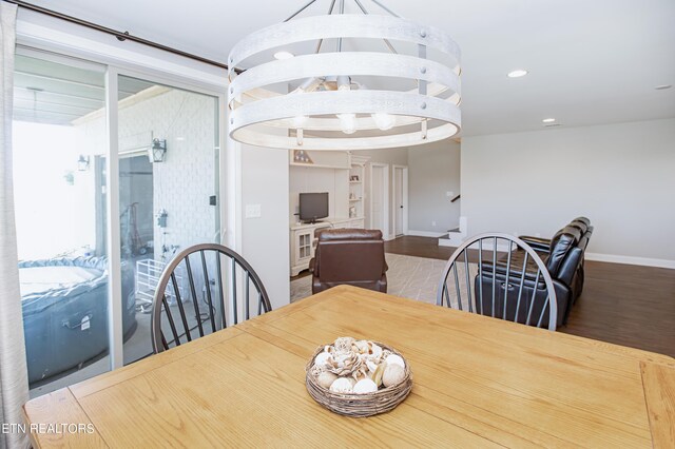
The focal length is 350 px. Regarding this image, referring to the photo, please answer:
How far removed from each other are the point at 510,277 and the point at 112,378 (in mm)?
3259

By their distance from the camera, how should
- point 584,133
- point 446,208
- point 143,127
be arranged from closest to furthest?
point 143,127 → point 584,133 → point 446,208

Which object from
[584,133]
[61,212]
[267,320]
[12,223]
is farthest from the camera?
[584,133]

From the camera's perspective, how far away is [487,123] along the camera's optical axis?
594 centimetres

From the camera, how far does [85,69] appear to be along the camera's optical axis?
2191 mm

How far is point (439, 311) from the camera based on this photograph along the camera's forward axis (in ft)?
4.96

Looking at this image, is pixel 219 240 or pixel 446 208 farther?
pixel 446 208

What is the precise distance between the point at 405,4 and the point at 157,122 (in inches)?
74.4

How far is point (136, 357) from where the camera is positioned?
2.54 m

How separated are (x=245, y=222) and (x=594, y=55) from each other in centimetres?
322

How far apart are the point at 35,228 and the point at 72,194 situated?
272 mm

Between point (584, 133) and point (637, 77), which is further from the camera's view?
point (584, 133)

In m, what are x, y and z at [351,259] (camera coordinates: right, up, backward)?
(0.15, -0.37, -3.61)

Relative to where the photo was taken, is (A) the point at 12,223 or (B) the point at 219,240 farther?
(B) the point at 219,240

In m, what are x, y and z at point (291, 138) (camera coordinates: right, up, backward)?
(-0.19, 0.36, -1.45)

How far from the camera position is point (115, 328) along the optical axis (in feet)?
7.64

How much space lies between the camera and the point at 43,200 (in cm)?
203

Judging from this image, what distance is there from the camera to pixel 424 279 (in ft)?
16.9

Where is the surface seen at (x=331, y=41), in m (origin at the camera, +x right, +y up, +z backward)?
(-0.04, 1.31, -2.48)

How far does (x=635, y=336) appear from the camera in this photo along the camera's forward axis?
313 cm

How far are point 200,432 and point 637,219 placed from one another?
24.9ft

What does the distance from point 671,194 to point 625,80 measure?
353 centimetres

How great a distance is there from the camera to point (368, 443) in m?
0.75
